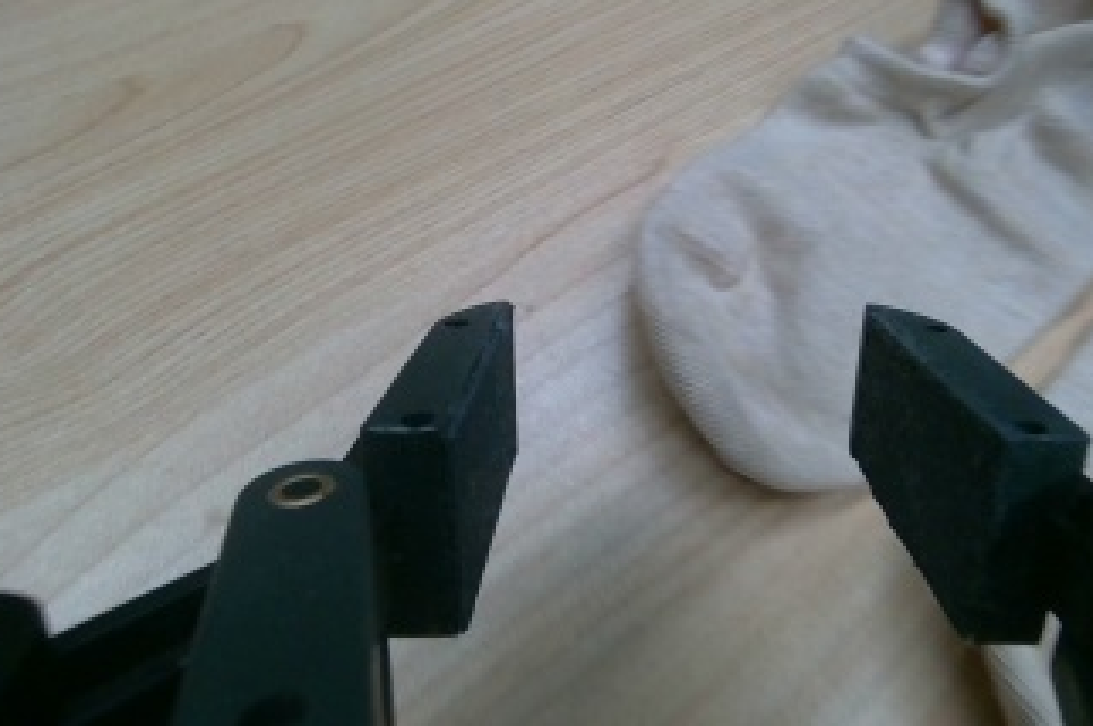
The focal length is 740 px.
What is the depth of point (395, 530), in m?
0.07
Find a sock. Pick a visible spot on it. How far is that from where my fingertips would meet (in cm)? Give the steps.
Where the fingertips would meet: at (677, 368), depth ≈ 11.4 cm
Sock: at (935, 181), depth ≈ 18.0 cm
Ahead = object depth - fingertip depth = 18.0 - 11.4 = 6.6 cm
Right of the fingertips ≈ 6.9 cm
Down from the fingertips ≈ -4.1 cm
Distance = √(ahead² + right² + down²) = √(6.6² + 6.9² + (-4.1)²) = 10.4 cm
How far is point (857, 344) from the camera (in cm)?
14.8
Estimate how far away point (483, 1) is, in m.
0.21
